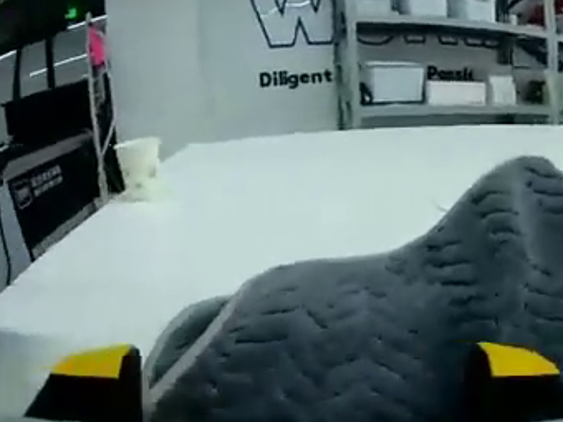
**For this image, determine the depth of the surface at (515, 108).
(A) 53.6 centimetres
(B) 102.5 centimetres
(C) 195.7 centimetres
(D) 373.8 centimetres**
C

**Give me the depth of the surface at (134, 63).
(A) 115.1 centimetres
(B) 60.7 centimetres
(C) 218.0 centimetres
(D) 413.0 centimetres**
C

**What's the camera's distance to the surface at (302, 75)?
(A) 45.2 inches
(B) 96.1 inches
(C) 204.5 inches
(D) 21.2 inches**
B

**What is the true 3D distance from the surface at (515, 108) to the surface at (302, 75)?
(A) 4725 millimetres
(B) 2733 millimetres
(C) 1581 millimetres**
C

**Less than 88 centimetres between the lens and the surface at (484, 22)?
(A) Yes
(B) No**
B

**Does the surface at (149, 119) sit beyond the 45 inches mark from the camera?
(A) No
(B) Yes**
B

